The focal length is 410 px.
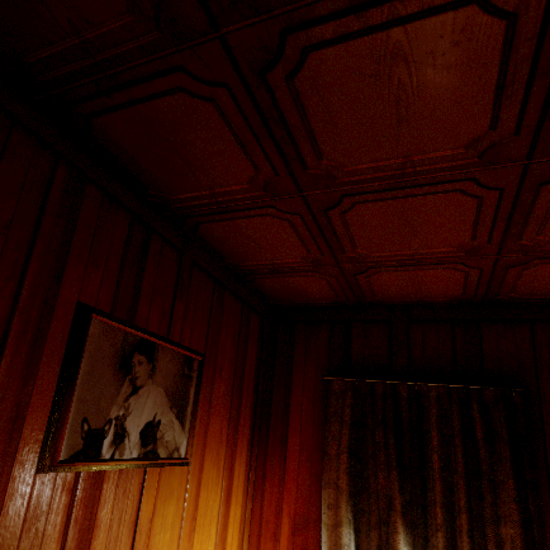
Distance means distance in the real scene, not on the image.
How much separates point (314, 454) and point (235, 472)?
2.05 ft

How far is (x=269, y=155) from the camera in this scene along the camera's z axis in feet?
5.38

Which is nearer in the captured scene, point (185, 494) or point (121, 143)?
point (121, 143)

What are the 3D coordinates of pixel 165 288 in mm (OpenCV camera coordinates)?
(-595, 74, 2124)

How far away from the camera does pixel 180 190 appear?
1915mm

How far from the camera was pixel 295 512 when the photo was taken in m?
2.91

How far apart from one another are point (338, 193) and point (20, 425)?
5.10 feet

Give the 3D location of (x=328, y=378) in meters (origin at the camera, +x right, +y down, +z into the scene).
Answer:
(0.39, 0.78, 3.08)

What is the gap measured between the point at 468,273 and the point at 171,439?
6.46 ft

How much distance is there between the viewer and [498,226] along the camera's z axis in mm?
2040

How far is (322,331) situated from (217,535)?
1.67m

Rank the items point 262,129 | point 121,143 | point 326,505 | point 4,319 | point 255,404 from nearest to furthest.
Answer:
1. point 4,319
2. point 262,129
3. point 121,143
4. point 326,505
5. point 255,404

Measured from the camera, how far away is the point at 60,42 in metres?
1.19

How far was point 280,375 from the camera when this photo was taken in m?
3.34

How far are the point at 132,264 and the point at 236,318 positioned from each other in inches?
46.8

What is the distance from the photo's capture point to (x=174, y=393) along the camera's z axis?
2123mm

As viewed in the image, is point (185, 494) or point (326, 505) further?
point (326, 505)

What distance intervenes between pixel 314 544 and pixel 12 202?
286 cm

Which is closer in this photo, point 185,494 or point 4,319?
point 4,319

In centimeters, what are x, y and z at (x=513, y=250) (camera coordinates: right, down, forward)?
(121, -12, 226)

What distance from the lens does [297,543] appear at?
284cm

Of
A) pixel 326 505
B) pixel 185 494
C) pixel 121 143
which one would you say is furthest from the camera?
pixel 326 505

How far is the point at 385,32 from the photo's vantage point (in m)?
1.15
